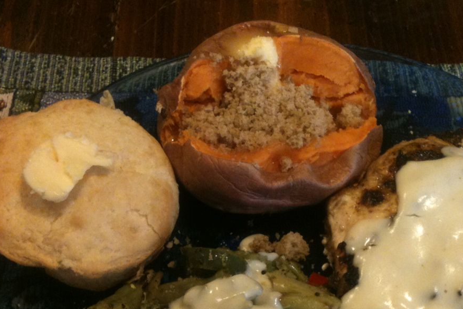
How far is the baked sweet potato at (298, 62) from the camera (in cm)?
29.9
